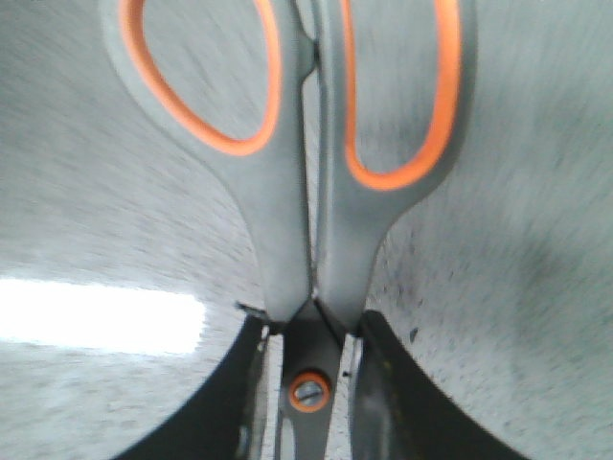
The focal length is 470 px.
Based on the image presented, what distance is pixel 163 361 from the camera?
24.2cm

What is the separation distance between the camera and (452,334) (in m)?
0.251

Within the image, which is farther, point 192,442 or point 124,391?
point 124,391

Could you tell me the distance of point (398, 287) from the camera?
249mm

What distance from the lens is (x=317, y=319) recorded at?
105 mm

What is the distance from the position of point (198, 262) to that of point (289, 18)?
17.9cm

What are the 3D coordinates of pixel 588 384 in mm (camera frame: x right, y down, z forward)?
(151, 89, 256)

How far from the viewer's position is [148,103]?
0.083 meters

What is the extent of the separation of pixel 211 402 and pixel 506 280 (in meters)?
0.214

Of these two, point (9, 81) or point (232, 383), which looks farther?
point (9, 81)

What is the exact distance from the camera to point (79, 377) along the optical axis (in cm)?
23.9

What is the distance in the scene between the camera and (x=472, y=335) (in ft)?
0.826

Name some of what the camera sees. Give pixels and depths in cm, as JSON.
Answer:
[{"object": "speckled table", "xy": [499, 287], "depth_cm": 25.3}, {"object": "scissors", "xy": [297, 193], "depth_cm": 9.3}]

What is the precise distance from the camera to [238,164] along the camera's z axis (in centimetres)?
9.0

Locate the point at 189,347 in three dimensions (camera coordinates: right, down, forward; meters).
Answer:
(-0.062, 0.066, 0.243)

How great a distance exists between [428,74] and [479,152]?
5.0 cm

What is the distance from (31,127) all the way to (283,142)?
205mm
